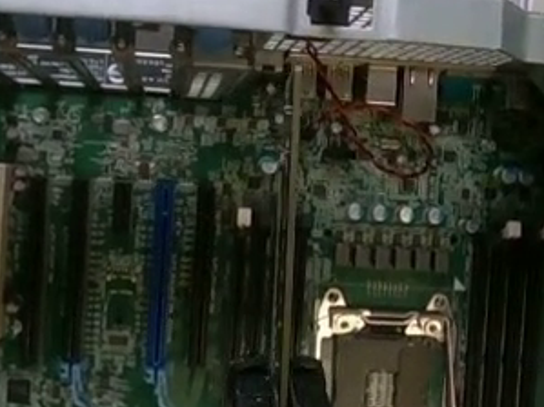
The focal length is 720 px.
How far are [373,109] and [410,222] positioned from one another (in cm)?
6.1

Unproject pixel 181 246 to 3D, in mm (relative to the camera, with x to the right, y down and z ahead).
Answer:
(-46, 21, 359)

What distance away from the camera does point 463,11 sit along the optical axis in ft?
0.720

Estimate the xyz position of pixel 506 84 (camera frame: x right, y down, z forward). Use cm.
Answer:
(11.6, -6.0, 36.3)

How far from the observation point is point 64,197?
0.348 metres

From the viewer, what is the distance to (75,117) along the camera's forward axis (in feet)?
1.144

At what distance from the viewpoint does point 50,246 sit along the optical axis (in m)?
0.345

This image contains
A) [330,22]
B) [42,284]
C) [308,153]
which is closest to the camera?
[330,22]

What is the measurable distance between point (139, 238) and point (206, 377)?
7.8 cm

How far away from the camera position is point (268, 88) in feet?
1.152

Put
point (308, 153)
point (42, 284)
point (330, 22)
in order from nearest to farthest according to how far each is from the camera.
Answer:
1. point (330, 22)
2. point (42, 284)
3. point (308, 153)

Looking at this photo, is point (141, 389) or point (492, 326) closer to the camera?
point (141, 389)

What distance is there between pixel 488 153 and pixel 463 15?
174 mm

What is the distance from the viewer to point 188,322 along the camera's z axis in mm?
360

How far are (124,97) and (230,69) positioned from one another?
0.112 m

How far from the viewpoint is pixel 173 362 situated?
1.179 ft

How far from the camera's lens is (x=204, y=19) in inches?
8.11

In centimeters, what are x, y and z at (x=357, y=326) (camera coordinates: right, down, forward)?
(4.3, 6.2, 37.1)

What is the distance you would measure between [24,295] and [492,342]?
0.786ft

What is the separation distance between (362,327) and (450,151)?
0.102m

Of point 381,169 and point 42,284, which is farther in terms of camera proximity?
point 381,169

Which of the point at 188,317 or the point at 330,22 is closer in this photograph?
the point at 330,22

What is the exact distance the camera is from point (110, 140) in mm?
352
